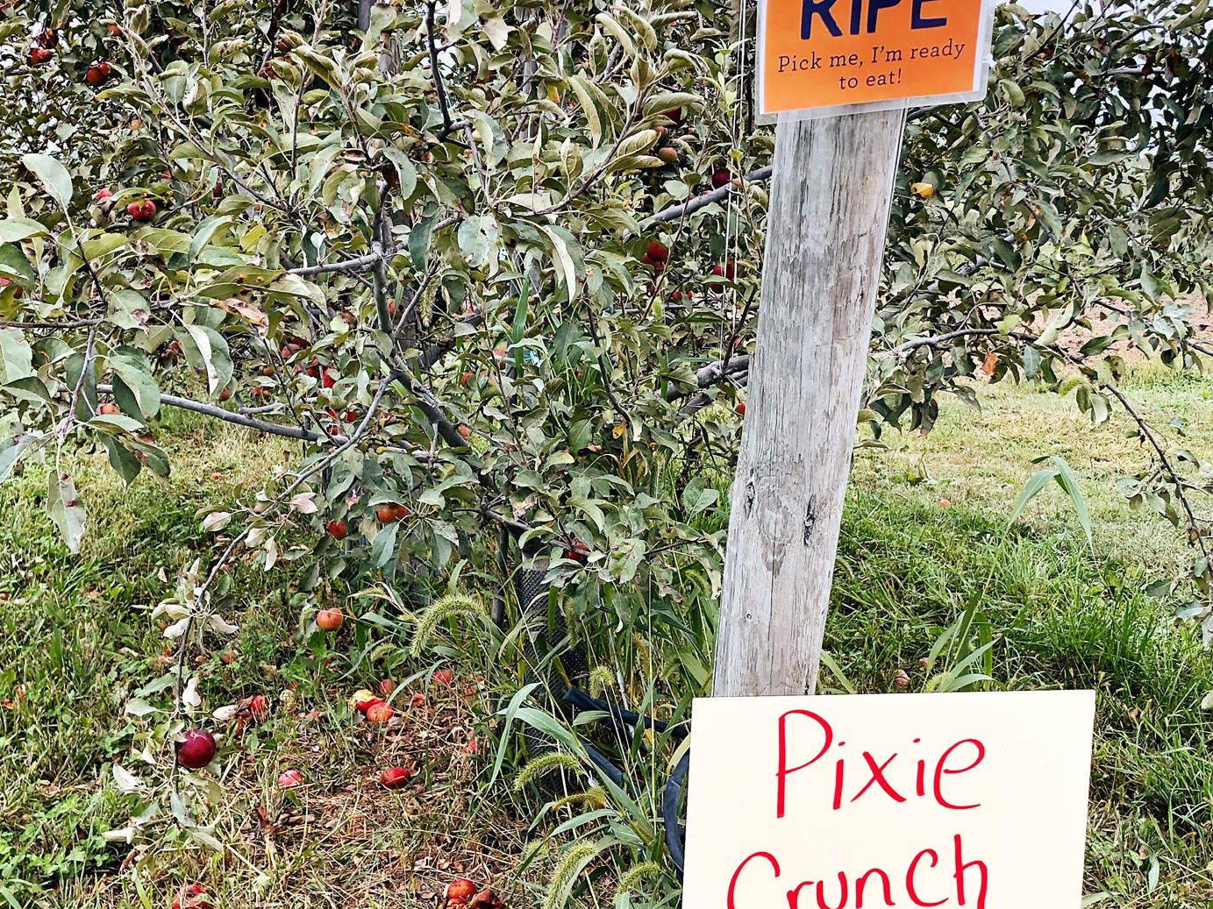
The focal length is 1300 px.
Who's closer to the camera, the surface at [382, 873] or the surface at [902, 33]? The surface at [902, 33].
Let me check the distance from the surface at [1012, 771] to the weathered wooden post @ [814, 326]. 0.7 m.
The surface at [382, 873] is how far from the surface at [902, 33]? 1.9 m.
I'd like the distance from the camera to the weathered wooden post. 1.9 m.
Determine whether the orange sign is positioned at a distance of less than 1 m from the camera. No.
